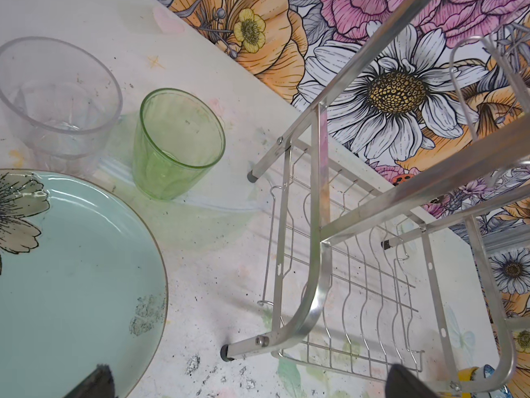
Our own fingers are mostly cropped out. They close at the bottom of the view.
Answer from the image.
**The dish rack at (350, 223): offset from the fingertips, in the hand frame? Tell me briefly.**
Roughly 70 millimetres right, 3 millimetres up and 110 millimetres forward.

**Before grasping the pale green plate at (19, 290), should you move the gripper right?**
No

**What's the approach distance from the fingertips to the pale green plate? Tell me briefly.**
It's 114 millimetres.

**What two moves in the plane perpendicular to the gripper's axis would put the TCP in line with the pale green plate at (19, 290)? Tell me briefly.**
Move the gripper 180 millimetres left and 53 millimetres down.

